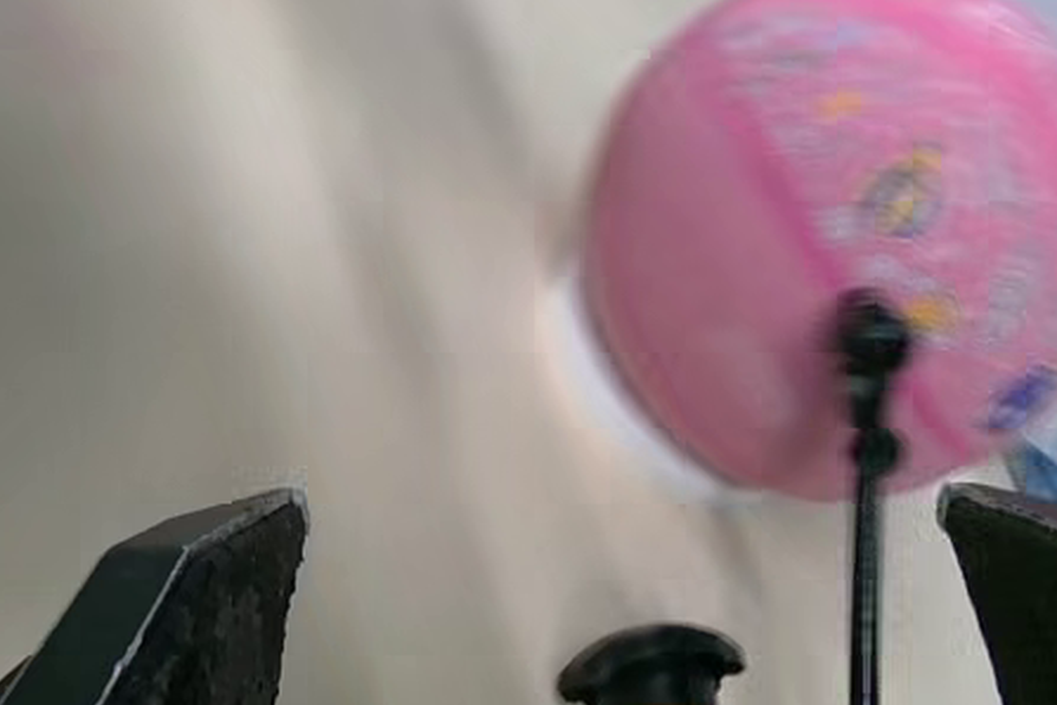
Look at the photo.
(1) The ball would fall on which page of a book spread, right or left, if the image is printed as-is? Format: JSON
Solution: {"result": "right"}
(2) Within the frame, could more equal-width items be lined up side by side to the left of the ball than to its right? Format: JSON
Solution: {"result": "yes"}
